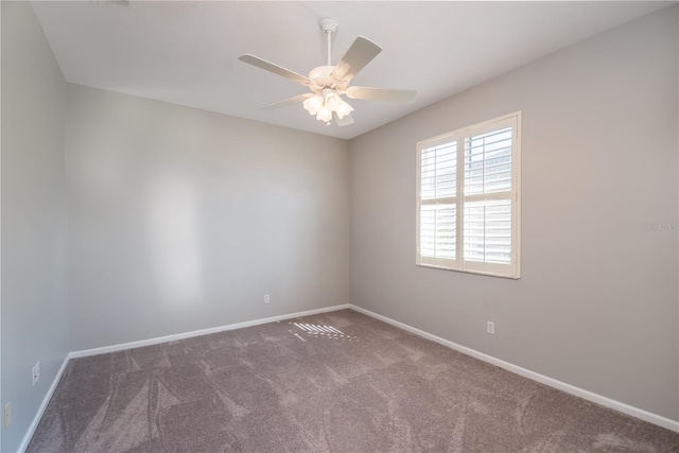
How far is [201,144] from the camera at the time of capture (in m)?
3.67

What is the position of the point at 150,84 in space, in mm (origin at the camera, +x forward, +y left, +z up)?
(3004, 1923, 1444)

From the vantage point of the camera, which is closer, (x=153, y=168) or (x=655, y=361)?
(x=655, y=361)

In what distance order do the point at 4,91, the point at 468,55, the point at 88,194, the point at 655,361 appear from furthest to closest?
the point at 88,194, the point at 468,55, the point at 655,361, the point at 4,91

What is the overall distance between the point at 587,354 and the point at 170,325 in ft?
13.5

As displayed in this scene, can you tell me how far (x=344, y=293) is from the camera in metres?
4.88

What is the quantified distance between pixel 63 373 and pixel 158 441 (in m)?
1.60

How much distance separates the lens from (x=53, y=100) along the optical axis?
2.55 meters

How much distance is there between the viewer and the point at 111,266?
3182 millimetres

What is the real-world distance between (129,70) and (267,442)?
329 cm

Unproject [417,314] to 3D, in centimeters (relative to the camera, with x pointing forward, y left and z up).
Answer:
(368, -97, -110)

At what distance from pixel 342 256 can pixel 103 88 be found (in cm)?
362

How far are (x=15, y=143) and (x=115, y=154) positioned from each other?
1.55 m

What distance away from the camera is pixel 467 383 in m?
2.53

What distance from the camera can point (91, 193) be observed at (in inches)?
121

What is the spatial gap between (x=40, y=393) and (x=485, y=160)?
409cm

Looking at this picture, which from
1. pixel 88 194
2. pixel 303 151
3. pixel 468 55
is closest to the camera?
pixel 468 55

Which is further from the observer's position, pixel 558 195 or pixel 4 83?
pixel 558 195

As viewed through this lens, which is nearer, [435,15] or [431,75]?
[435,15]

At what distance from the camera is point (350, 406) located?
2221 millimetres

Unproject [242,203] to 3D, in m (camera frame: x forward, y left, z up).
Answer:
(3.97, 1.30, 0.31)

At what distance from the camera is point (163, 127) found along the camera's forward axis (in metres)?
3.43

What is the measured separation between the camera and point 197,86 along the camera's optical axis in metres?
3.04
